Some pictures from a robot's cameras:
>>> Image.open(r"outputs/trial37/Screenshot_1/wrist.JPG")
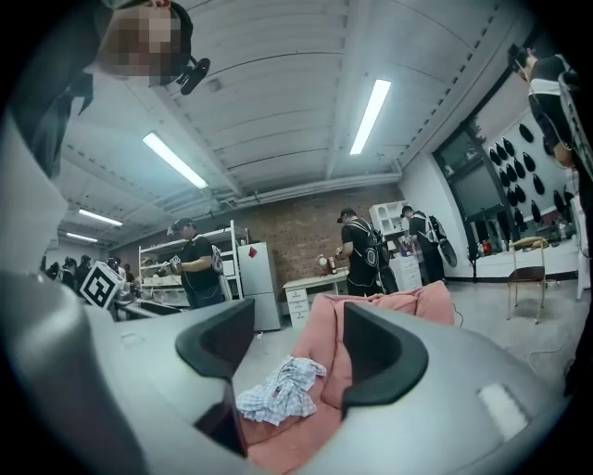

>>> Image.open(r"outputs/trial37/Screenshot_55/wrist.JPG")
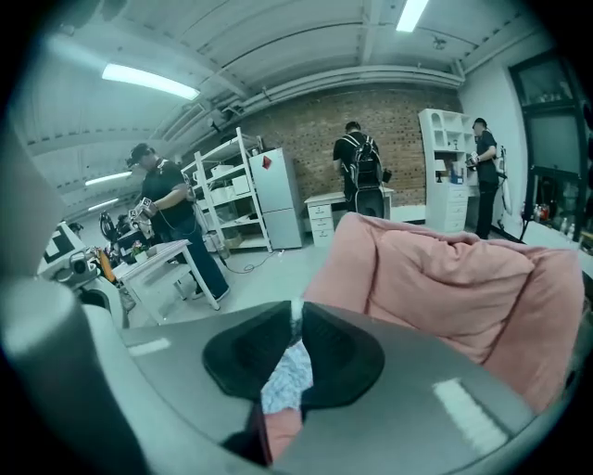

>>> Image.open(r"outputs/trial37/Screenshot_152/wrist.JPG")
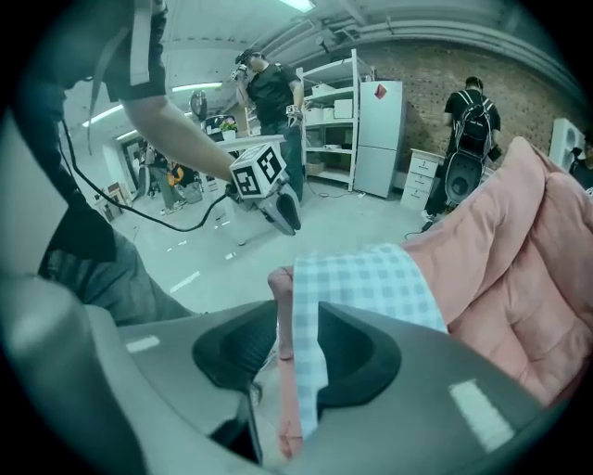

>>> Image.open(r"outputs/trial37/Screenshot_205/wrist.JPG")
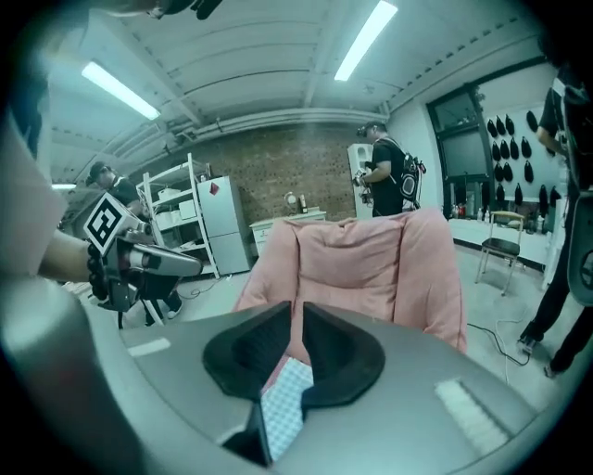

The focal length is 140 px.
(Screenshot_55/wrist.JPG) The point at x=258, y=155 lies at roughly 1.77 metres from the camera.
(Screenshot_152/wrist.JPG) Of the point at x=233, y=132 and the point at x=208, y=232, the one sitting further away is the point at x=208, y=232.
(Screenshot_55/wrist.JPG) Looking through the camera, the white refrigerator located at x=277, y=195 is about 1.94 metres away.
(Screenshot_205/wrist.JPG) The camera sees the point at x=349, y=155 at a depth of 2.55 metres.
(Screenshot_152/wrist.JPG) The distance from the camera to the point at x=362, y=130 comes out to 1.49 metres.
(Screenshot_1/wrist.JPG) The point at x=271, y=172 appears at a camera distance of 2.64 metres.
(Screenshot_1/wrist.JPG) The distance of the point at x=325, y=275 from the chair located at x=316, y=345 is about 2.10 metres.
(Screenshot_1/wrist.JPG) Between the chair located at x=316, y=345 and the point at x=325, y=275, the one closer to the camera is the chair located at x=316, y=345.
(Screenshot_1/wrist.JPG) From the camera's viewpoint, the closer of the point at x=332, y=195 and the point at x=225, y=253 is the point at x=225, y=253.
